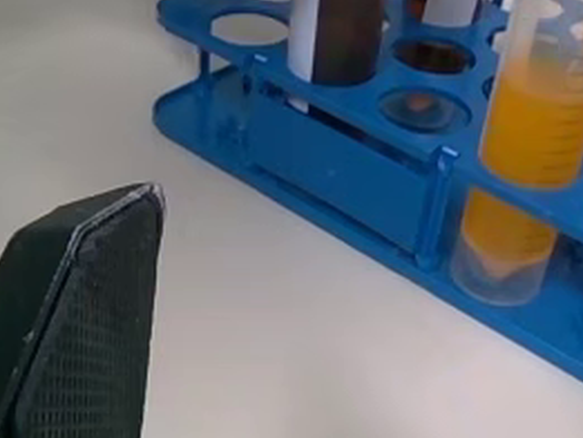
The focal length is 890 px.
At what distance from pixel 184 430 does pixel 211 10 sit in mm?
140

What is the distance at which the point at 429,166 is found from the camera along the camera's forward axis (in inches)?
9.22

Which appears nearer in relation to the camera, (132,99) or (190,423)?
(190,423)

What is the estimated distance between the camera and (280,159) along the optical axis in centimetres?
26.9

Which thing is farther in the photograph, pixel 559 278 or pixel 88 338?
pixel 559 278

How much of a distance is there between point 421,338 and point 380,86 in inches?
2.93

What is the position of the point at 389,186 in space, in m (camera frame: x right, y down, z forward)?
(0.028, -0.009, 0.242)

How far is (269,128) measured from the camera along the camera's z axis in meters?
0.266

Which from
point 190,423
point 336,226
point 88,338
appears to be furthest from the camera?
point 336,226

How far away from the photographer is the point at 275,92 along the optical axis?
264 millimetres

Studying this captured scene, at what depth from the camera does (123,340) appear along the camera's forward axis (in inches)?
3.50

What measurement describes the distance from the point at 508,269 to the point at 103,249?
17.0 centimetres

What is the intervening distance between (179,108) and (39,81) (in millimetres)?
58

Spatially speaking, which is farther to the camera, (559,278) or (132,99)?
(132,99)

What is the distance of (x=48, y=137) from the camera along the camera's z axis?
0.306m

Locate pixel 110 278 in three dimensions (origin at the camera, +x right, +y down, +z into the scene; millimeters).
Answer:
(-17, 6, 85)

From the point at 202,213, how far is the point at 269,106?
0.143ft

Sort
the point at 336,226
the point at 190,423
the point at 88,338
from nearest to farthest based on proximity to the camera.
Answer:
the point at 88,338
the point at 190,423
the point at 336,226

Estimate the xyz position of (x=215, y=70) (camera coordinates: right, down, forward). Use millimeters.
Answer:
(-25, -52, 308)

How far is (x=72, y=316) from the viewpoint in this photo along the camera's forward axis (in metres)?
0.074

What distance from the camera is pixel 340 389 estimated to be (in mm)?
232

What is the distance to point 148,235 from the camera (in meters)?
0.101
